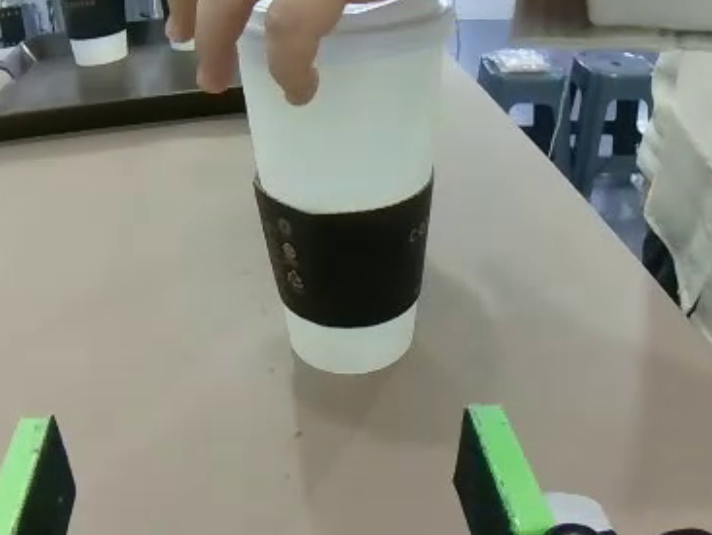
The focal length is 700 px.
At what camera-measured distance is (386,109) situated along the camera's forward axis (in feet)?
0.81

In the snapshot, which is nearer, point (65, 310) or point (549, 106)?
point (65, 310)

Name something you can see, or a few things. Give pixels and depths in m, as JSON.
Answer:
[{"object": "white cup", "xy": [347, 214], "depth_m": 0.269}]

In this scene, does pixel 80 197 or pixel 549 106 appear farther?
pixel 549 106

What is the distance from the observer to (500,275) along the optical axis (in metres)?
0.39

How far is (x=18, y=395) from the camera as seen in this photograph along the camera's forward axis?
1.015 feet

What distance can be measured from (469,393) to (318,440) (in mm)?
71

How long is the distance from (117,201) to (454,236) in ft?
0.76

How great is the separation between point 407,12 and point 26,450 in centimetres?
18.6

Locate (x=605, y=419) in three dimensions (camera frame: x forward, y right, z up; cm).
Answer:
(29.0, 10.9, -6.7)

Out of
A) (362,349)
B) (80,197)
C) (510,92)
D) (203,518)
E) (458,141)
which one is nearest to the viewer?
(203,518)

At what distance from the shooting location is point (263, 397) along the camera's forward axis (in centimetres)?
31.2

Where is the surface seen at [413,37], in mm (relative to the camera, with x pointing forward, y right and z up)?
(236, 20, 79)

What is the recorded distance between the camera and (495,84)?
2.09 meters

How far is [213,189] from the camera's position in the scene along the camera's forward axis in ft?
1.58

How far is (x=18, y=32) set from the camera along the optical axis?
7.335ft

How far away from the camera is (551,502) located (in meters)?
0.11

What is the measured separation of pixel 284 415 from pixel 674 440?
169mm
